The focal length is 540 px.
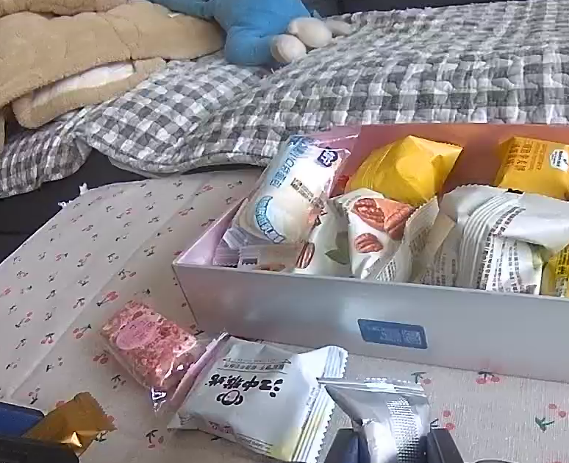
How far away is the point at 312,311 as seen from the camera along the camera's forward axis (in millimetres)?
256

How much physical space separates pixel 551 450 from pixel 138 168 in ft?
1.688

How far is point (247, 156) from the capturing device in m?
0.496

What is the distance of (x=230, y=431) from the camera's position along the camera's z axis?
225 mm

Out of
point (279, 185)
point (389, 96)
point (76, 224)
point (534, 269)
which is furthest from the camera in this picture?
point (76, 224)

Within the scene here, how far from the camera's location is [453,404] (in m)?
0.214

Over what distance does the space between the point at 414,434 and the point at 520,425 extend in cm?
9.0

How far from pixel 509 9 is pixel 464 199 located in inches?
23.56

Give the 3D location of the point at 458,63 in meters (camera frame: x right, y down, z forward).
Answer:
(0.148, -0.153, 0.456)

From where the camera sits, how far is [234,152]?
0.505 meters

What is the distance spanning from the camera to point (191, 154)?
1.795 ft

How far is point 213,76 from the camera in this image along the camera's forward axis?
0.729 m

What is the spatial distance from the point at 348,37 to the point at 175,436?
2.126 ft

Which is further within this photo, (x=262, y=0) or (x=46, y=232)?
(x=262, y=0)

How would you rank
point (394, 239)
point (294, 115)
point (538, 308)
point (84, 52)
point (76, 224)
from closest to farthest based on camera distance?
point (538, 308), point (394, 239), point (294, 115), point (76, 224), point (84, 52)

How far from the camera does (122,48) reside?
811 mm

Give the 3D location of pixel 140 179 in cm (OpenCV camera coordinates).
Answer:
(-16.5, -6.2, 60.8)

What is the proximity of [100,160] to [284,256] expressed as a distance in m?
0.426

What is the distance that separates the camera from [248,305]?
27.8cm

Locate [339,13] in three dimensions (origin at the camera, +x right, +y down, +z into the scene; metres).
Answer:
(0.084, -0.397, 0.937)

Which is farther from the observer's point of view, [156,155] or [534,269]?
[156,155]

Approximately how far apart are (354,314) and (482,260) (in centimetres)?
6.2

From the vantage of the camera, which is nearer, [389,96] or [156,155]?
[389,96]
